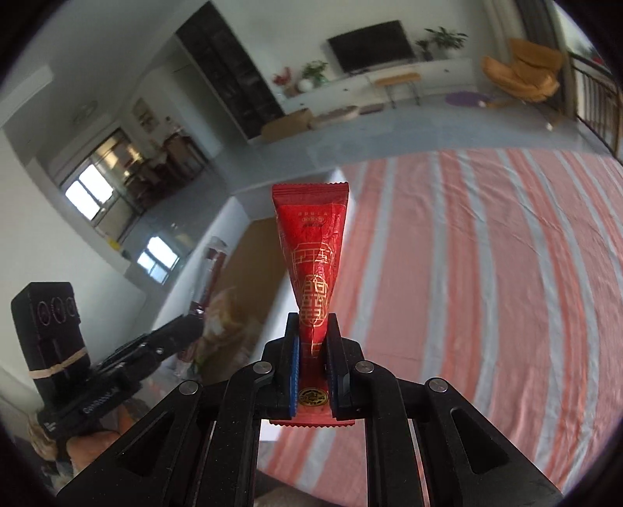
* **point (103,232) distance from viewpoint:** 318 cm
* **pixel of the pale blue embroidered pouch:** Not visible
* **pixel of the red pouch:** (314,249)
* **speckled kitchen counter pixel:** Not visible
